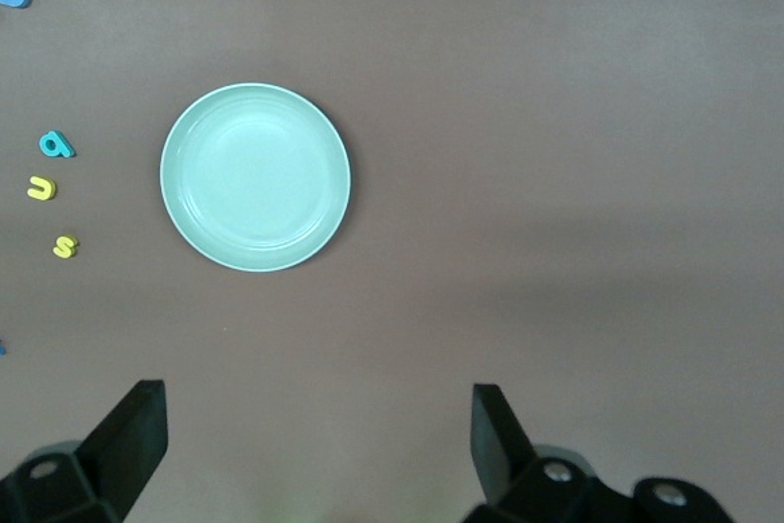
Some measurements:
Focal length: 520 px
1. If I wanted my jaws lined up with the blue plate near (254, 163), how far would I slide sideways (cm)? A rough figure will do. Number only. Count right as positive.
-10
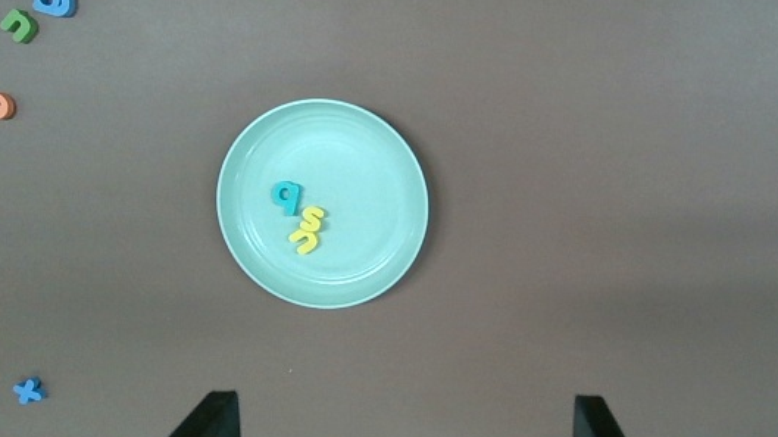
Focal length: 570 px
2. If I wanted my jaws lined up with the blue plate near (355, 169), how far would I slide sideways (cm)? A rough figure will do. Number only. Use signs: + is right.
-8
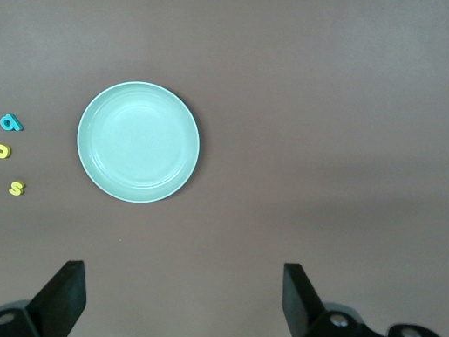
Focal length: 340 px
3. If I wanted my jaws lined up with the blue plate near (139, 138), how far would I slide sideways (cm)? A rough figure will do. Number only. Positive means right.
-10
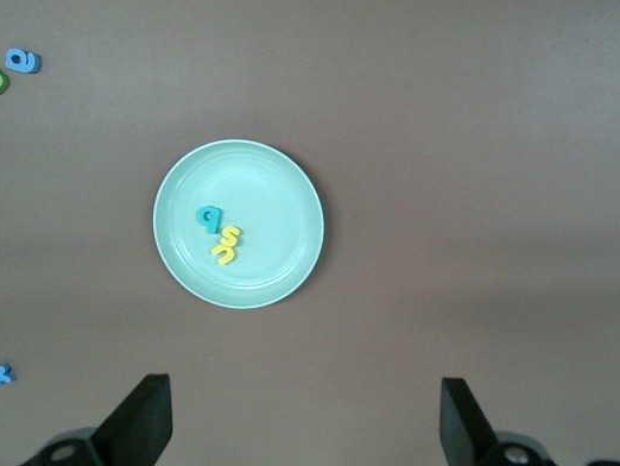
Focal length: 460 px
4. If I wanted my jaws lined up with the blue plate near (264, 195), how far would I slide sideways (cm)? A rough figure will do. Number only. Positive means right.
-8
